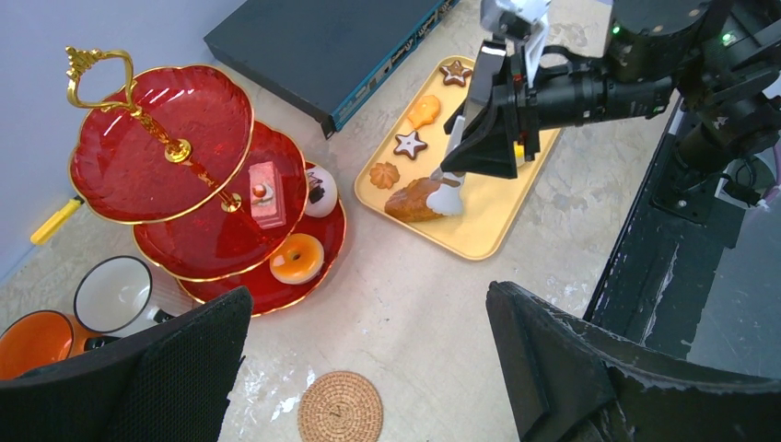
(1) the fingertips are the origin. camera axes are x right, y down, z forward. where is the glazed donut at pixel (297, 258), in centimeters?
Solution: (-12.0, 1.8, 35.9)
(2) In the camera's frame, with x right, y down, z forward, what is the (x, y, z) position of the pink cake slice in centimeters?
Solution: (-13.4, -3.2, 41.2)
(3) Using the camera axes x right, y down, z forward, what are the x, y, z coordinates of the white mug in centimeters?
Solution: (-31.9, 9.8, 44.9)
